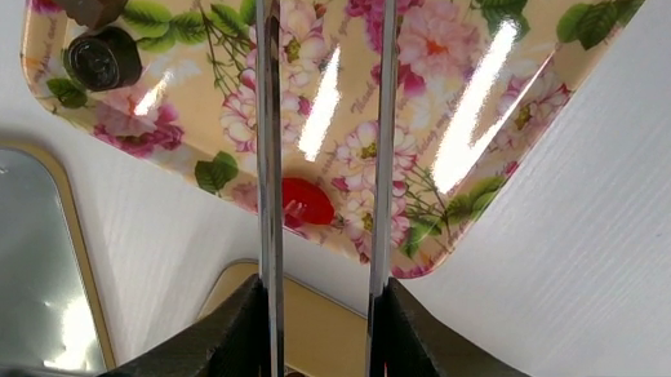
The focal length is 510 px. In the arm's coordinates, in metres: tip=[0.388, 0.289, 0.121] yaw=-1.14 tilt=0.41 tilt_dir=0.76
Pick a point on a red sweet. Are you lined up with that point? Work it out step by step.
Red sweet: at (306, 203)
Where the gripper would land: (356, 162)
Gap right in the image ≈ -0.022 m
Gap up in the image ≈ -0.020 m
Image right, in the arm's axes = (cos(yaw), sin(yaw)) = (cos(-1.14), sin(-1.14)) = (0.418, -0.909)
Image up, in the arm's axes = (-sin(yaw), cos(yaw)) = (0.909, 0.418)
Move = gap right × image right + gap up × image up = -0.022 × (0.418, -0.909) + (-0.020) × (0.909, 0.418) = (-0.027, 0.012) m
New position = tip + move = (0.388, 0.289) + (-0.027, 0.012) = (0.361, 0.301) m
Length of the move = √((-0.027)² + 0.012²) = 0.030 m
Lined up (within 0.02 m)? 0.030 ≥ 0.02, so no
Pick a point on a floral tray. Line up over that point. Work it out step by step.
Floral tray: at (515, 0)
Where the gripper would land: (356, 162)
Gap right in the image ≈ 0.060 m
Gap up in the image ≈ 0.070 m
Image right, in the arm's axes = (cos(yaw), sin(yaw)) = (cos(-1.14), sin(-1.14)) = (0.418, -0.909)
Image up, in the arm's axes = (-sin(yaw), cos(yaw)) = (0.909, 0.418)
Move = gap right × image right + gap up × image up = 0.060 × (0.418, -0.909) + 0.070 × (0.909, 0.418) = (0.089, -0.025) m
New position = tip + move = (0.388, 0.289) + (0.089, -0.025) = (0.477, 0.264) m
Length of the move = √(0.089² + (-0.025)²) = 0.092 m
Lined up already (within 0.02 m)? 0.092 ≥ 0.02, so no
